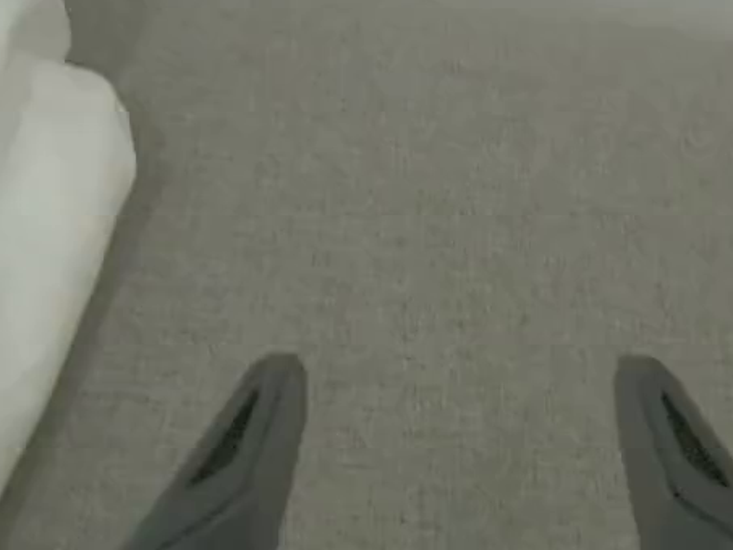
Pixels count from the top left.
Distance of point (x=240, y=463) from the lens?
Roughly 9.0 cm.
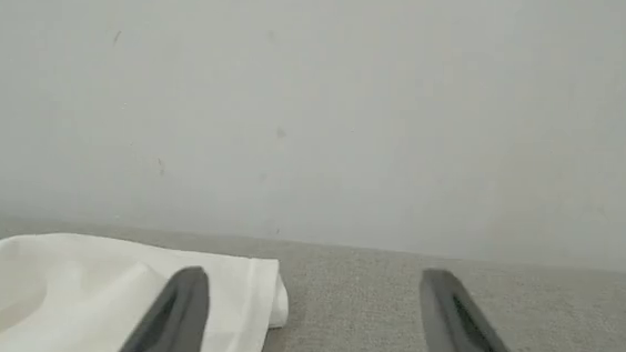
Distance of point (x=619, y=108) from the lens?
Roughly 47.7 cm.
